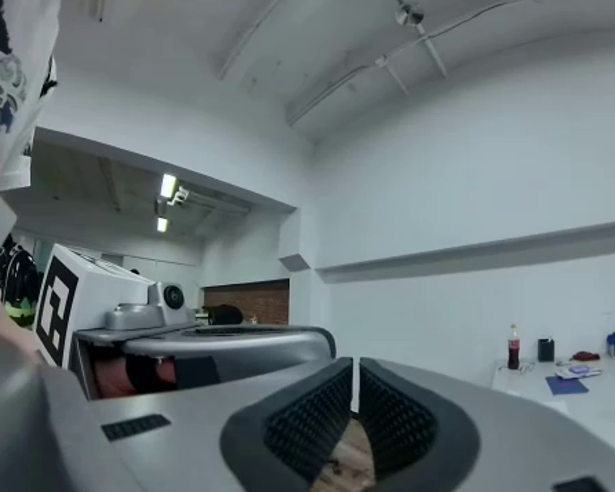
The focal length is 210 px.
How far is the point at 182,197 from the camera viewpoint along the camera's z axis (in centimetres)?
334.5

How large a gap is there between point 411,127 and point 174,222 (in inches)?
220.77

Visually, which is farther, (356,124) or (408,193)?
(356,124)

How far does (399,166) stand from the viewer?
1496 mm

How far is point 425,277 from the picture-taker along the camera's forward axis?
4.318 feet

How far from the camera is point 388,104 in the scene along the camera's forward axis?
169.9 cm

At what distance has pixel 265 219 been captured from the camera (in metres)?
3.242

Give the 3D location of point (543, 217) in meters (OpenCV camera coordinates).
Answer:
(1.238, -0.180, 0.677)

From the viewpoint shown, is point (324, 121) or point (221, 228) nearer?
point (324, 121)

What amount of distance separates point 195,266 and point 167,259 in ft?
2.572

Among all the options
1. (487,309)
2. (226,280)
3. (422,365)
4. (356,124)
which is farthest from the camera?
(226,280)

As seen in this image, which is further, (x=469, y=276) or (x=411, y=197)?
(x=411, y=197)

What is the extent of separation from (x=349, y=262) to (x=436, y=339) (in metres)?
0.908

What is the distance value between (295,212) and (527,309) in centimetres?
209.6

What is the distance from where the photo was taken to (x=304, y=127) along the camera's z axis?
2245 millimetres

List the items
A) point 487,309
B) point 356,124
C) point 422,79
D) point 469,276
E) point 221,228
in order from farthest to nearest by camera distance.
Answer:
point 221,228 → point 356,124 → point 422,79 → point 469,276 → point 487,309

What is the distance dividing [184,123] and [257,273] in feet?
7.119

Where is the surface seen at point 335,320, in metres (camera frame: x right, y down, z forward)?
(0.255, 0.717, 1.928)

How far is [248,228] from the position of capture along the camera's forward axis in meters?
3.706

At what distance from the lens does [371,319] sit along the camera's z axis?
161.7 cm

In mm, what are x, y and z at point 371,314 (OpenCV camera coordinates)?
(519, 578, 1624)

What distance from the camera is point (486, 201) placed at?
95.7cm

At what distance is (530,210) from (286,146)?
2203 mm
